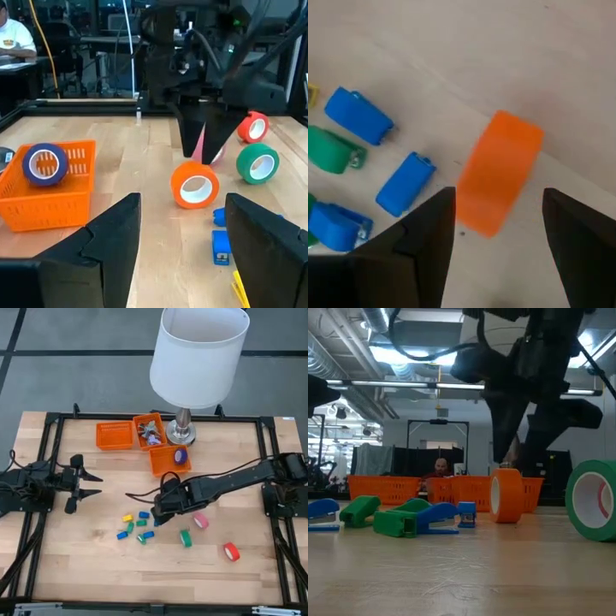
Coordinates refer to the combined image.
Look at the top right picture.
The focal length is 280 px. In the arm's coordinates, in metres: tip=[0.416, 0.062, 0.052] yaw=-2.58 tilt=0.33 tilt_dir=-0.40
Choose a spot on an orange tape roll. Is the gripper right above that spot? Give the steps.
Orange tape roll: pixel (498, 171)
Where the gripper would land: (503, 199)
Offset right in the image ≈ -0.002 m
Offset up in the image ≈ 0.012 m
Image right, in the arm's axes = (cos(yaw), sin(yaw)) = (cos(-2.58), sin(-2.58)) = (-0.846, -0.533)
Image up, in the arm's axes = (-sin(yaw), cos(yaw)) = (0.533, -0.846)
Move = offset right * image right + offset up * image up = -0.002 * (-0.846, -0.533) + 0.012 * (0.533, -0.846) = (0.008, -0.009) m
Target = tip + move = (0.416, 0.062) + (0.008, -0.009) = (0.424, 0.053) m
Distance to move = sqrt(0.008^2 + (-0.009)^2) = 0.012 m
Lined up (within 0.02 m)? 0.012 < 0.02, so yes
